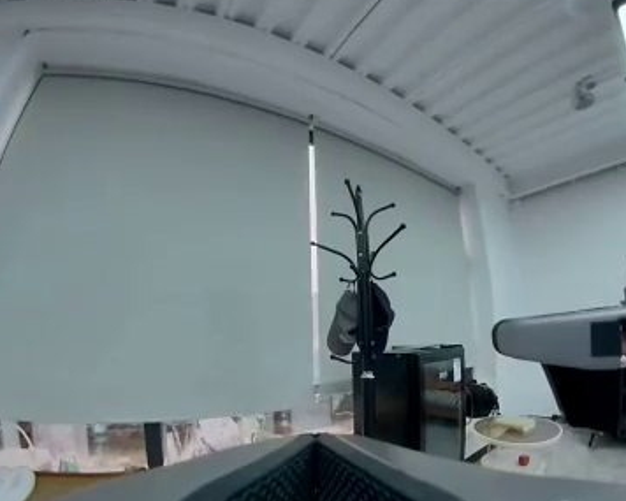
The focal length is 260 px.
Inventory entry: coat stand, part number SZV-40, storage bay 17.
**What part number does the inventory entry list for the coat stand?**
Part number SZV-40

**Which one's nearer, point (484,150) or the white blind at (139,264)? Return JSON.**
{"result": "white blind at (139,264)"}

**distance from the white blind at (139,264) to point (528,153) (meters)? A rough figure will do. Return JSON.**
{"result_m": 3.6}

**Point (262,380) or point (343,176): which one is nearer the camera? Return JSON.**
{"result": "point (262,380)"}

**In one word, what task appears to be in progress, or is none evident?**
None

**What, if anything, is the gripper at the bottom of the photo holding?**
The gripper does not appear to be holding anything.

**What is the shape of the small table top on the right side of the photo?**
The small table top is round.

